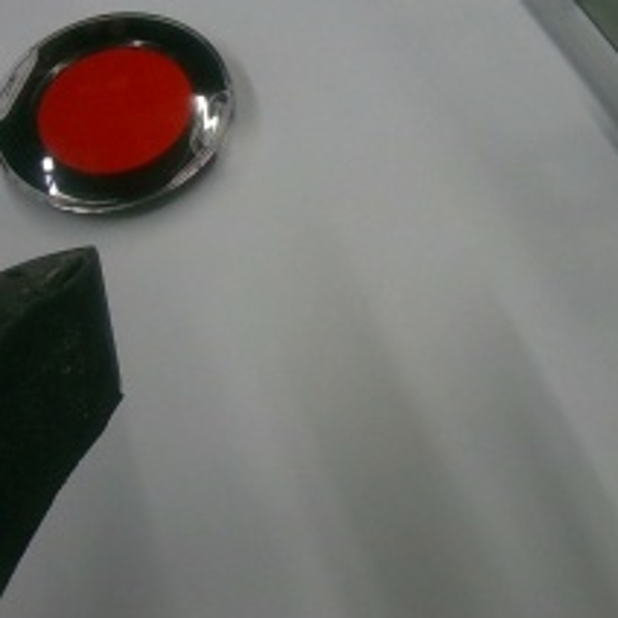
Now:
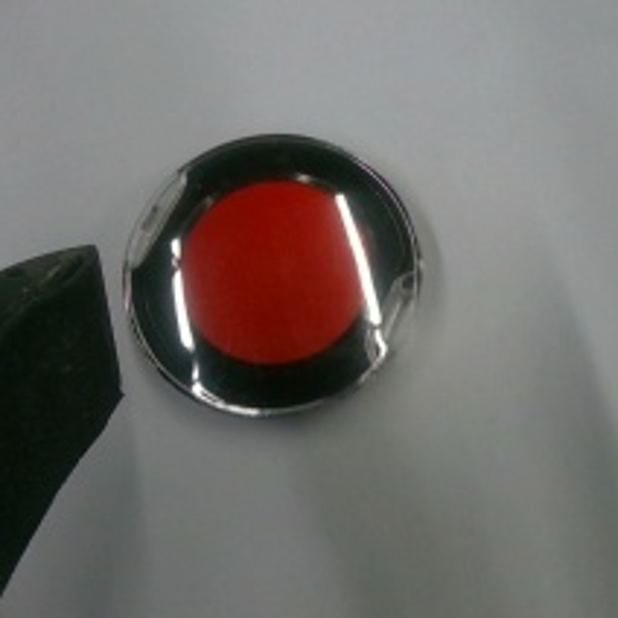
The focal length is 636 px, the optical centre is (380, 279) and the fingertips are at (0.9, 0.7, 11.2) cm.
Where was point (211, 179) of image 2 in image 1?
[59, 52]
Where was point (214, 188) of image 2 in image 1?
[62, 58]
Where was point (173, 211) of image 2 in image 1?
[28, 77]
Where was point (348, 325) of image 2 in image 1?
[178, 135]
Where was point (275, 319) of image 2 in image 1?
[120, 141]
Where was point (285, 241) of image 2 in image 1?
[124, 87]
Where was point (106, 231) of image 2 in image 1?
out of view
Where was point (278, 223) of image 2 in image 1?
[118, 75]
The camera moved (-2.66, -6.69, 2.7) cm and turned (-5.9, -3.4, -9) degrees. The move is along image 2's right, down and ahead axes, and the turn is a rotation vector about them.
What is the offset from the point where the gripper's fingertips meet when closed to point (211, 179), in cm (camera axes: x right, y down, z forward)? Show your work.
In image 1: (59, 52)
Lens distortion: small
With the camera's turn undone = (59, 52) rotated by (5.9, 3.4, 9) degrees = (136, -64)
Shift in y = -64 - 179 = -243 px
Pixels from centre = -64 - 279 = -343 px
Depth = (focal length * move down - pixels from centre * move ahead) / shift = (636 * (-6.69) - (-343) * 2.7) / (-243) = (-4254.84 - (-926.1)) / (-243) = -3328.74 / (-243) = 13.7 cm
Right of the camera = (x - centre x) * depth / focal length = (211 - 380) * 13.7 / 636 = -3.6 cm
Down from the camera = (y - centre y) * depth / focal length = (179 - 279) * 13.7 / 636 = -2.2 cm
From the fingertips = (right, down, depth) - fingertips = (-3.6, -2.2, 13.7) - (0.9, 0.7, 11.2) = (-4.5, -2.9, 2.5) cm
If I closed now, would that point be between the fingertips? no
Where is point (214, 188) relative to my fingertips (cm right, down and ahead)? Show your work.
In image 1: (62, 58)
Lens distortion: small
With the camera's turn undone = (62, 58) rotated by (5.9, 3.4, 9) degrees = (138, -57)
Shift in y = -57 - 188 = -245 px
Pixels from centre = -57 - 279 = -336 px
Depth = (focal length * move down - pixels from centre * move ahead) / shift = (636 * (-6.69) - (-336) * 2.7) / (-245) = (-4254.84 - (-907.2)) / (-245) = -3347.64 / (-245) = 13.7 cm
Right of the camera = (x - centre x) * depth / focal length = (214 - 380) * 13.7 / 636 = -3.6 cm
Down from the camera = (y - centre y) * depth / focal length = (188 - 279) * 13.7 / 636 = -2.0 cm
From the fingertips = (right, down, depth) - fingertips = (-3.6, -2.0, 13.7) - (0.9, 0.7, 11.2) = (-4.5, -2.7, 2.5) cm
If I closed now, would that point be between the fingertips? no
